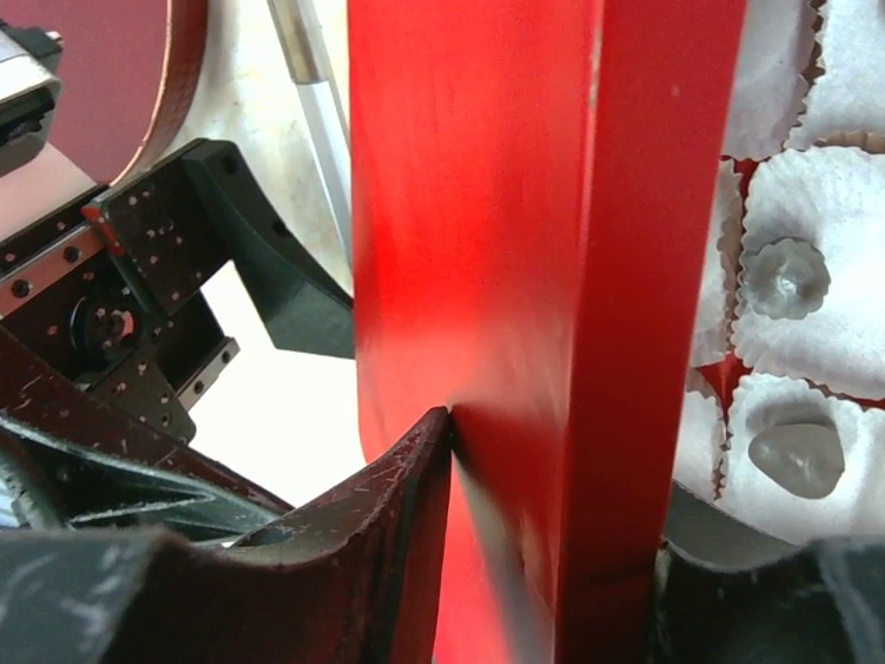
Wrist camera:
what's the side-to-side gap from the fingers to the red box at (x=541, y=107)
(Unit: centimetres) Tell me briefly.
That's 0.5 cm to the right.

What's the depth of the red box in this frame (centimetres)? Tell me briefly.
Estimated at 7.0 cm.

